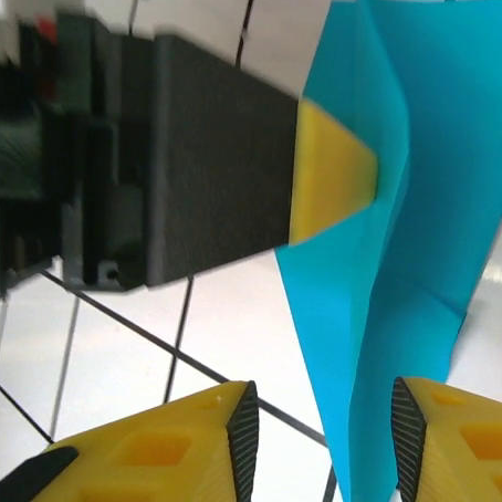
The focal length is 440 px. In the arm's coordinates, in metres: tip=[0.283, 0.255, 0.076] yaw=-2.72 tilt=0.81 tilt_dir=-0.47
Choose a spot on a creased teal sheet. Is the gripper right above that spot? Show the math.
Creased teal sheet: at (440, 84)
Spot straight below the gripper: (430, 364)
Gap right in the image ≈ 0.010 m
Gap up in the image ≈ 0.095 m
Image right, in the arm's axes = (cos(yaw), sin(yaw)) = (cos(-2.72), sin(-2.72)) = (-0.912, -0.409)
Image up, in the arm's axes = (-sin(yaw), cos(yaw)) = (0.409, -0.912)
Move = gap right · image right + gap up · image up = 0.010 · (-0.912, -0.409) + 0.095 · (0.409, -0.912) = (0.030, -0.091) m
Target = tip + move = (0.283, 0.255) + (0.030, -0.091) = (0.313, 0.164) m
Distance to move = √(0.030² + (-0.091)²) = 0.096 m
Lined up (within 0.02 m)? 0.096 ≥ 0.02, so no
